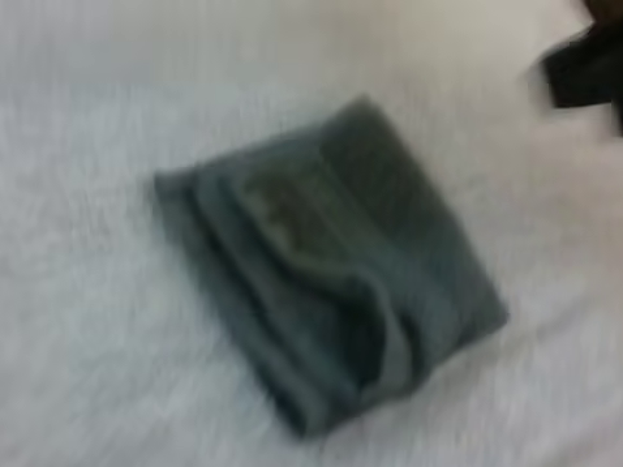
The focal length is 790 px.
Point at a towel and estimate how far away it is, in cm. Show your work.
Pixel: (327, 294)
Edges: (261, 144), (412, 390)
Size in the image = √((412 − 261)² + (390 − 144)²) = 289 px
Actual size ≈ 14.7 cm
Depth = focal length × actual size ÷ size in the image = 790 × 14.7 ÷ 289 = 40.2 cm
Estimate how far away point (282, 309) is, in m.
0.374
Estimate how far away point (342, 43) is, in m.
0.475
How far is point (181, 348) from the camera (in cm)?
34.8
